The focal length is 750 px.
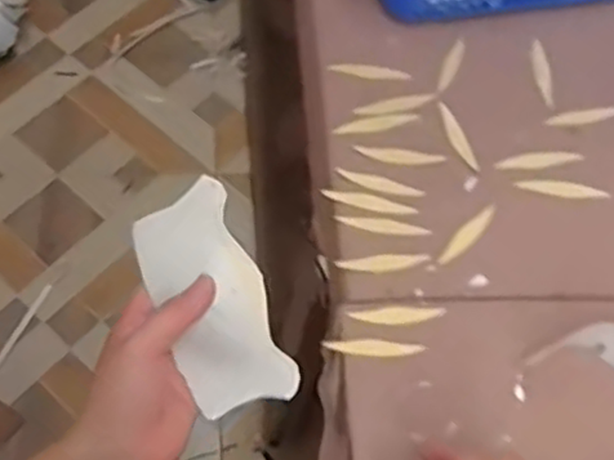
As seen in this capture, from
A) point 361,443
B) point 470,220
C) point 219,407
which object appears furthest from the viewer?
point 470,220

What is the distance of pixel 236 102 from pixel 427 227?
0.937 meters

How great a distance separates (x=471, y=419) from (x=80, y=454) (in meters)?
0.259

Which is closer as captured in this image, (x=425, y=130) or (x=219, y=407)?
(x=219, y=407)

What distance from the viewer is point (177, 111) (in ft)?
4.744

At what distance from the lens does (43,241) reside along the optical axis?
1300 millimetres

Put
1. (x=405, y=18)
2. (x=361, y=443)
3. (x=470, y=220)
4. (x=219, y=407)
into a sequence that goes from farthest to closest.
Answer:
(x=405, y=18) → (x=470, y=220) → (x=361, y=443) → (x=219, y=407)

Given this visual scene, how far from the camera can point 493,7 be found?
2.208ft

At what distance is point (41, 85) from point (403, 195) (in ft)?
3.483

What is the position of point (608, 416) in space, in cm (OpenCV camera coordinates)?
(19.5, 12.4, 52.3)

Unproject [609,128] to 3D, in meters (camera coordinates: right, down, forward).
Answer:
(0.235, -0.079, 0.642)

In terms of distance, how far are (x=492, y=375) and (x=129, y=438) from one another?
0.834 ft

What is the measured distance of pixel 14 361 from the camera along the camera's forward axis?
1180 mm

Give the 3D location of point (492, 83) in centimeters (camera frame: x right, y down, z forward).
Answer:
(14.8, -12.0, 65.5)

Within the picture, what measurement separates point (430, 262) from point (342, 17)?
0.252 metres

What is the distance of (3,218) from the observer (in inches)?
51.14

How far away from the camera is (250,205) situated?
1.386 m

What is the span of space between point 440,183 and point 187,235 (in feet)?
0.788

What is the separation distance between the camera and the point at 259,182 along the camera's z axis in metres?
1.395

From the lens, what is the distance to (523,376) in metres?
0.525

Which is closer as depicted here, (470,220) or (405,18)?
(470,220)

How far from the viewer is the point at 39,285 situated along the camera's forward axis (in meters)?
1.228
